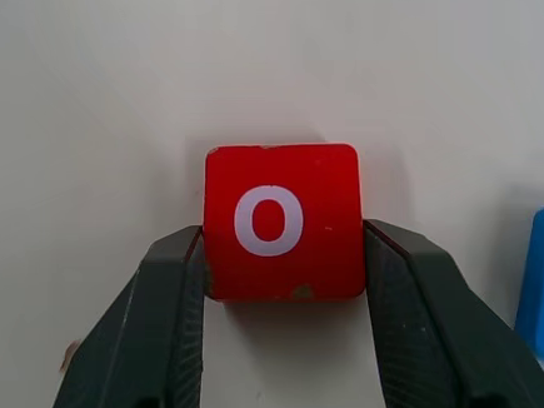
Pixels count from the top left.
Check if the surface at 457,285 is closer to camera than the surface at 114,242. yep
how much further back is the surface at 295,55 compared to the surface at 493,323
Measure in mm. around 53 mm
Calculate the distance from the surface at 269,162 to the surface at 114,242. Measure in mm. around 41 mm
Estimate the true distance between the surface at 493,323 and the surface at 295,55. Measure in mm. around 77 mm
